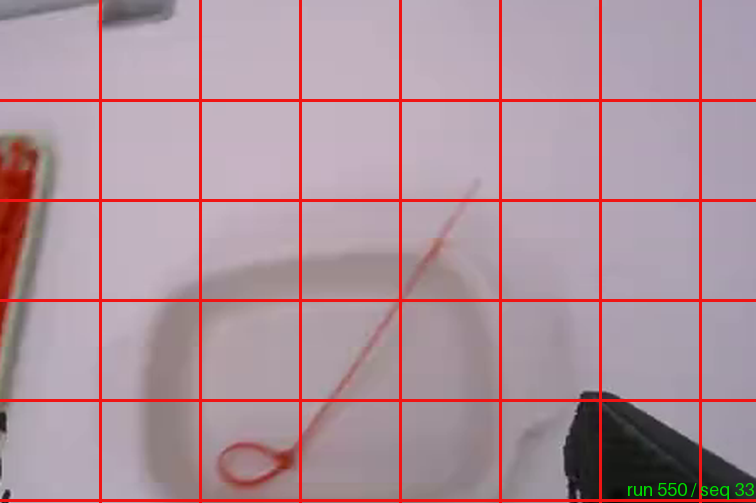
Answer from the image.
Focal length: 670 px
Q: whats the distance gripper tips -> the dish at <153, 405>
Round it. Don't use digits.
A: Twenty-nine centimetres.
